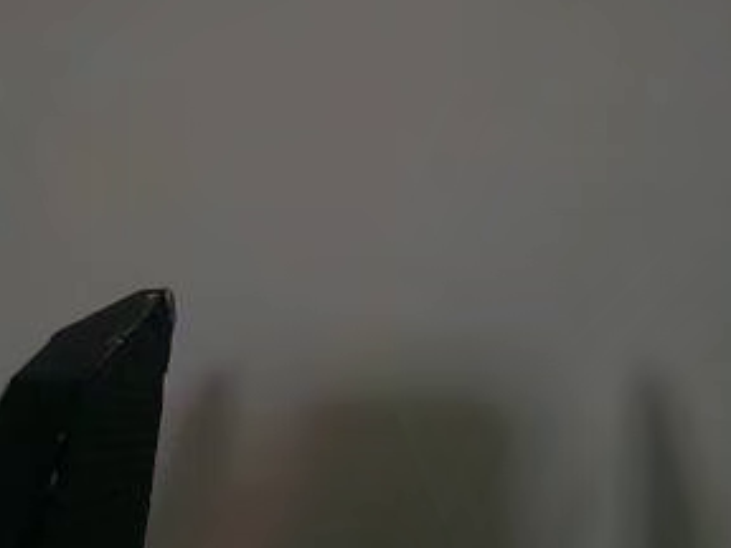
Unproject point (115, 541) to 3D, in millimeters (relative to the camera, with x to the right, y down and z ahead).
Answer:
(-21, 23, 92)

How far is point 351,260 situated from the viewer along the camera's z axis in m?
0.179

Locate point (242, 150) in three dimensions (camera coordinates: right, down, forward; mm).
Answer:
(-23, -23, 190)

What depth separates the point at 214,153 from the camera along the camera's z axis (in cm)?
19.0

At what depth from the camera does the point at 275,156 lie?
0.622 ft

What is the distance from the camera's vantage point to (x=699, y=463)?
170 millimetres

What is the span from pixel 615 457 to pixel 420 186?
0.058 metres

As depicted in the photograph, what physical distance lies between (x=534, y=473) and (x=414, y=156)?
0.201 feet

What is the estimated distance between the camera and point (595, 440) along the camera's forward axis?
0.559 ft

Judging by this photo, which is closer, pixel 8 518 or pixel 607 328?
pixel 8 518

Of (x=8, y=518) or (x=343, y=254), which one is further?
(x=343, y=254)

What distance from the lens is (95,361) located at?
0.295 feet

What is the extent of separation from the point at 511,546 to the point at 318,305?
0.049 meters

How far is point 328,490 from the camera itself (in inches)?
6.48

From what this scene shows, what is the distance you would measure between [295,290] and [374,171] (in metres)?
0.029

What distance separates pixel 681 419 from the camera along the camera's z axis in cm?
17.2

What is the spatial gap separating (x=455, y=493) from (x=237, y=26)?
0.337 feet

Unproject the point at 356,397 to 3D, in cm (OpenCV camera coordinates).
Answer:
(-0.1, 2.0, 16.9)

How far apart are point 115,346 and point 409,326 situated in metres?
0.086

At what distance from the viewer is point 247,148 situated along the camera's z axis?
19.0 centimetres
